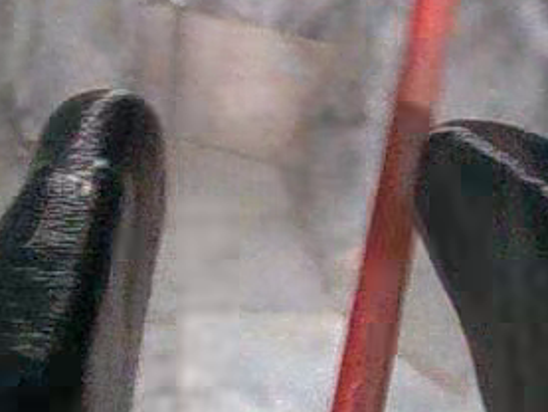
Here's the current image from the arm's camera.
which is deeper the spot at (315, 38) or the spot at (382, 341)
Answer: the spot at (315, 38)
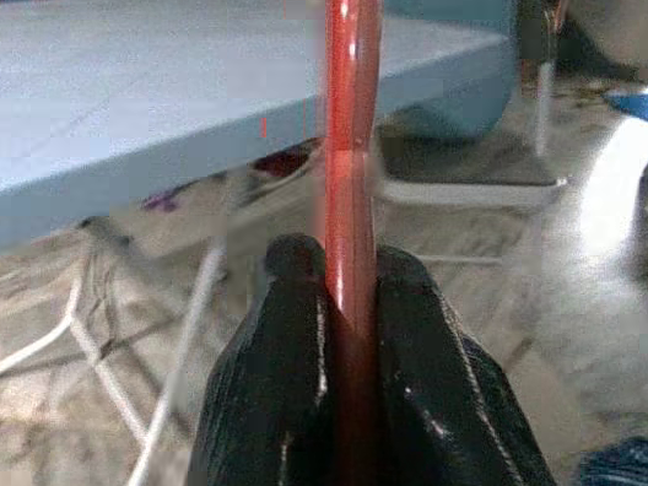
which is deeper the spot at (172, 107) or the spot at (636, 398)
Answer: the spot at (636, 398)
